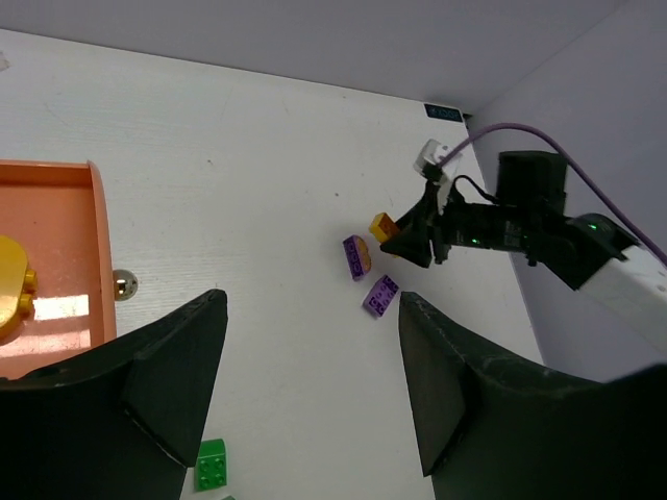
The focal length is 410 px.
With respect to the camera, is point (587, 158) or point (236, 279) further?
point (587, 158)

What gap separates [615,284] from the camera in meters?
0.397

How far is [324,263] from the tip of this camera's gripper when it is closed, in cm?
47.0

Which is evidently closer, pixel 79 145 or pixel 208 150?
pixel 79 145

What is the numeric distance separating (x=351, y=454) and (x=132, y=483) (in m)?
0.523

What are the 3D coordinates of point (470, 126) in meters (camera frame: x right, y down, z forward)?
(0.345, -0.303, 0.970)

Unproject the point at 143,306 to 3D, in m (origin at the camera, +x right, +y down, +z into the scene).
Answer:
(-0.215, 0.062, 0.479)

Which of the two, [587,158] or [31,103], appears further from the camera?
[587,158]

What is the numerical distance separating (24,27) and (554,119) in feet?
2.881

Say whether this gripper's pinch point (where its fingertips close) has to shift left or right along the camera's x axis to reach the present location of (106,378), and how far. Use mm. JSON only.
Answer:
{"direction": "left", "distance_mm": 33}

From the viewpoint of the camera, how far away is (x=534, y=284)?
85.6cm

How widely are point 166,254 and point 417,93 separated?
0.591m

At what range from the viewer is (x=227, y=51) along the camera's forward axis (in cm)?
60.7

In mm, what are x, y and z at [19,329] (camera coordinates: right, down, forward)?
(-207, 51, 273)

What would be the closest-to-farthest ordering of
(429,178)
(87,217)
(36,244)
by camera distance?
(36,244) → (87,217) → (429,178)

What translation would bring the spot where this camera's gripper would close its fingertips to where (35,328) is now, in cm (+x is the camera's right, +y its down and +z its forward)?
(-19.3, 3.4, 12.7)

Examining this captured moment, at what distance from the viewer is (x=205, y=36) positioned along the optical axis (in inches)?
22.54

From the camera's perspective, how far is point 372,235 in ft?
2.230

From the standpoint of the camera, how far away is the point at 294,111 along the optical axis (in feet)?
2.228

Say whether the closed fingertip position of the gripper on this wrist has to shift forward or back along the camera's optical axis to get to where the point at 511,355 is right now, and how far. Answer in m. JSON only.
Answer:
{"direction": "back", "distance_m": 0.062}

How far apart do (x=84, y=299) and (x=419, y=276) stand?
20.92 inches

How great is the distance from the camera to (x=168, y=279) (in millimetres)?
502

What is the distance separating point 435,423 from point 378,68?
72.7 cm

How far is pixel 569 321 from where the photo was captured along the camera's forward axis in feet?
2.632

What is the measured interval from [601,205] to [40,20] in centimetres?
91.2

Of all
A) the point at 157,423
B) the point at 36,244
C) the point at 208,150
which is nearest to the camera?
the point at 157,423

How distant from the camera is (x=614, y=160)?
72.1 cm
